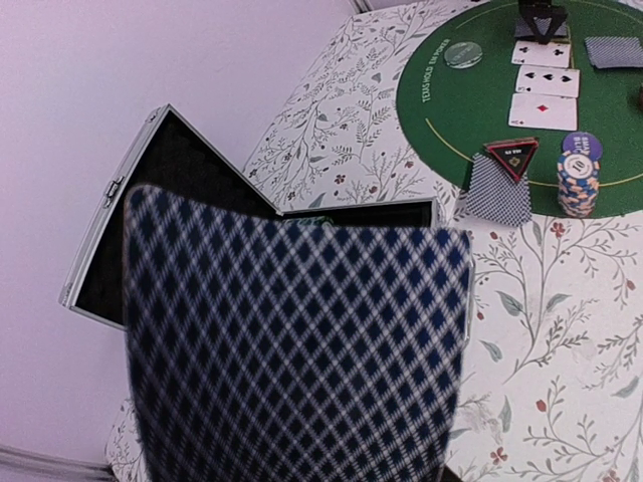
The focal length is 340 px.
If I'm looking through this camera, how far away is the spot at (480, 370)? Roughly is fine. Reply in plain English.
The spot at (480, 370) sits 26 cm from the camera.
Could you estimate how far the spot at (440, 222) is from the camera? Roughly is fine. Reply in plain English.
The distance from the camera to the spot at (440, 222) is 35 cm.
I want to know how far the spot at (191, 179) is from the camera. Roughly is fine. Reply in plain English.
As far as I can tell, the spot at (191, 179) is 33 cm from the camera.
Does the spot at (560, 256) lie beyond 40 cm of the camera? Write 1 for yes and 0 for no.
0
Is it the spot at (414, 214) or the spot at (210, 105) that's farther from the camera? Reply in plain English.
Of the spot at (414, 214) and the spot at (210, 105), the one with the larger depth is the spot at (210, 105).
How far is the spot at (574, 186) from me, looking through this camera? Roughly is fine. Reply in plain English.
The camera is separated from the spot at (574, 186) by 24 cm.
